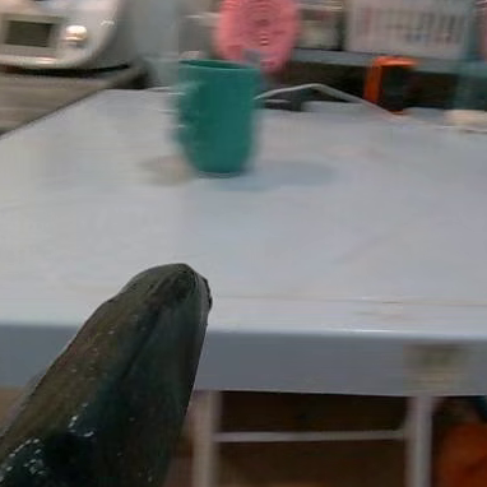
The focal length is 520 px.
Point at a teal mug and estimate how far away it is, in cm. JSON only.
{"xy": [200, 97], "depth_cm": 42.4}
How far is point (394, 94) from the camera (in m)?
0.850
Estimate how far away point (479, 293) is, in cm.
31.2
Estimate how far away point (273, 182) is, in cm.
46.8
